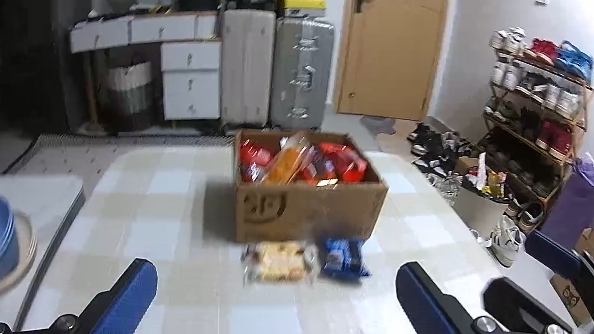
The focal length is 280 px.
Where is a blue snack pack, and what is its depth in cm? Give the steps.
Location: (342, 255)
Edge pixels: (322, 259), (362, 259)
Size in the image = 362 - 322 = 40 px
Physical size ≈ 5.9 cm
Depth = focal length × physical size / size in the image = 280 × 5.9 / 40 = 41.3 cm
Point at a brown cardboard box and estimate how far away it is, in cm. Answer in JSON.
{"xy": [295, 211], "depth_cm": 40.1}
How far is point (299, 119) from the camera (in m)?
2.192
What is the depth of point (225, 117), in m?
2.087
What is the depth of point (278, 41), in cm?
182.3
